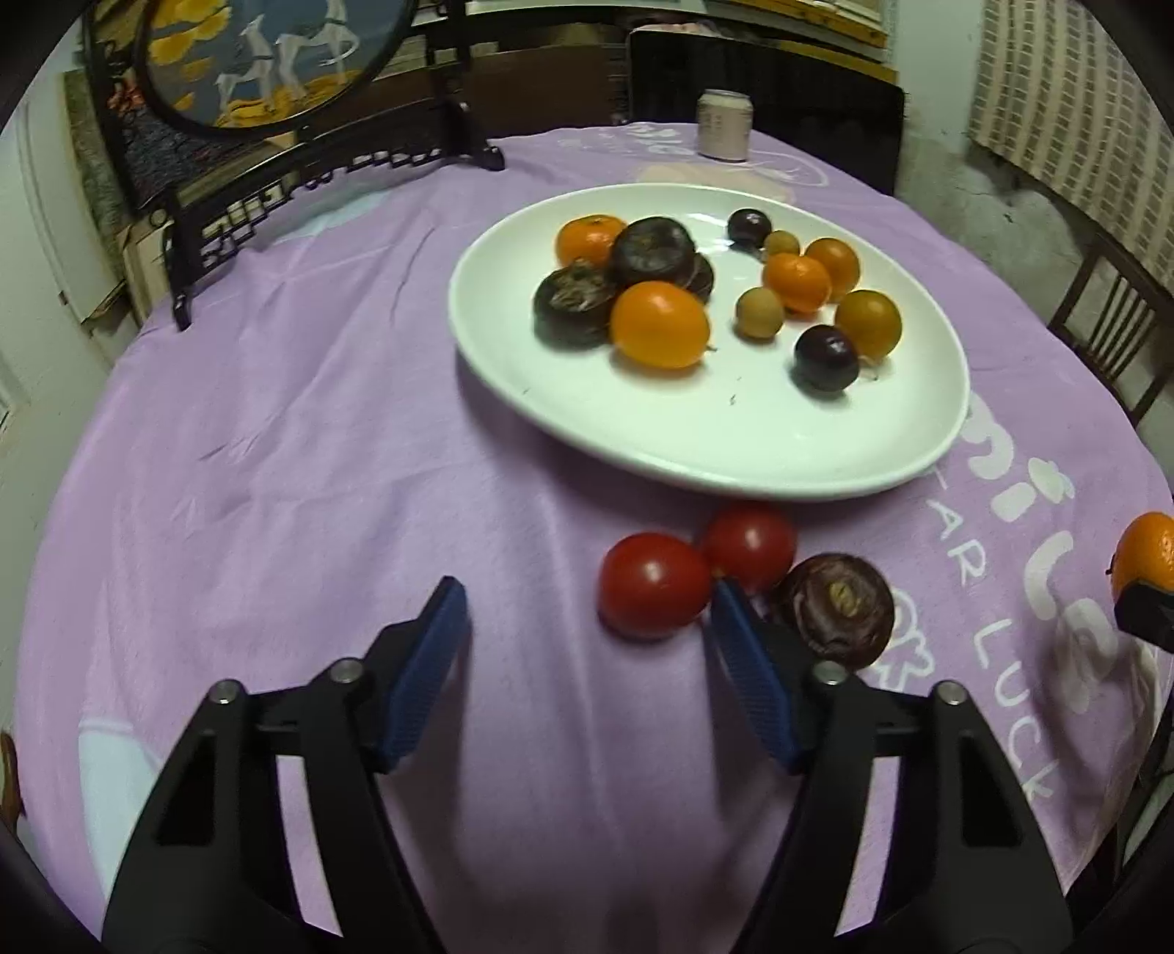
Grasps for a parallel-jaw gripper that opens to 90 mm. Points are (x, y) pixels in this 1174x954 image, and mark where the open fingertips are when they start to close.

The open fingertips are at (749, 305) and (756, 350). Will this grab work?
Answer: Yes

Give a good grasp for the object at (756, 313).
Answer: [[716, 330], [794, 326]]

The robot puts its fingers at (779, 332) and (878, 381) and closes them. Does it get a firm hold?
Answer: No

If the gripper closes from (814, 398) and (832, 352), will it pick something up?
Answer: Yes

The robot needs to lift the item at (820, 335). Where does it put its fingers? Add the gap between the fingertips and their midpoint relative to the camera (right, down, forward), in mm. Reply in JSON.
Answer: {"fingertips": [[769, 349], [874, 398]], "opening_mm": 54, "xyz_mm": [104, -41, 177]}

